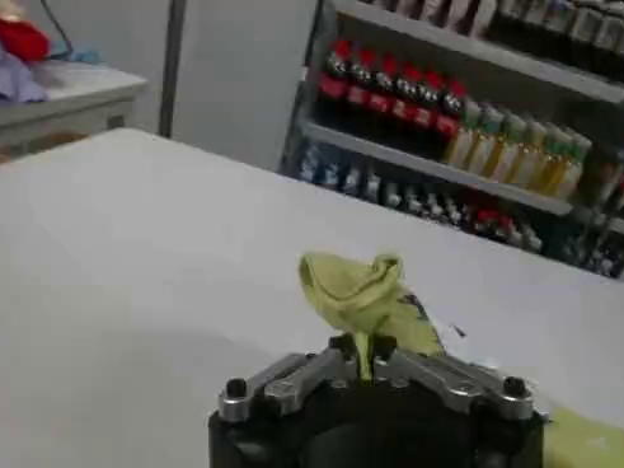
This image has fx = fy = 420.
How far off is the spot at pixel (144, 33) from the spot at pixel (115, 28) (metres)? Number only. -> 0.13
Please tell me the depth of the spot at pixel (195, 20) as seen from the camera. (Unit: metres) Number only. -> 1.75
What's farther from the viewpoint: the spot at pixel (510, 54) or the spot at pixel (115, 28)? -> spot at pixel (115, 28)
